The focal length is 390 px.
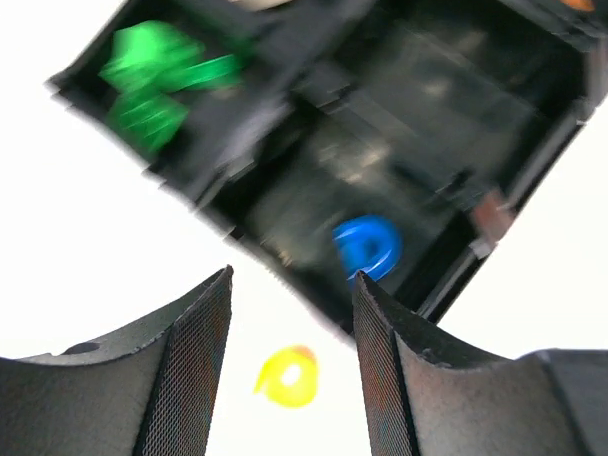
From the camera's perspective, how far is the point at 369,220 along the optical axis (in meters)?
0.298

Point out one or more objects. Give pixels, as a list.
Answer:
- orange ring [288,377]
- blue ring [368,245]

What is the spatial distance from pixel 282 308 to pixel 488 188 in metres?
0.177

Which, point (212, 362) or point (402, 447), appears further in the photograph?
point (212, 362)

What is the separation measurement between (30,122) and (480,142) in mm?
390

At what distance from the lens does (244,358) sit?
316 mm

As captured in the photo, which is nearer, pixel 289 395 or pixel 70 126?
pixel 289 395

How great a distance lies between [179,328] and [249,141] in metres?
0.170

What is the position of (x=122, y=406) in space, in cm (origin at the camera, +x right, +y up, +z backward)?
(-3.0, -2.9, -6.3)

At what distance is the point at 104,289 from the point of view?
0.330 metres

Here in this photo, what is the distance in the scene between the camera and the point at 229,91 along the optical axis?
333mm

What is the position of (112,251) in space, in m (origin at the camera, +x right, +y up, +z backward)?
(-0.163, -0.020, -0.332)

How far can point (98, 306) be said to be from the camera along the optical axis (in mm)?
329

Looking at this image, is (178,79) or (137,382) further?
(178,79)

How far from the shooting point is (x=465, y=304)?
30.6 centimetres

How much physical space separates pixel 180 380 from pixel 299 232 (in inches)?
9.12

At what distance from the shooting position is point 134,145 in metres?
0.253

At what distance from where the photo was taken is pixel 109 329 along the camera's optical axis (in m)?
0.327
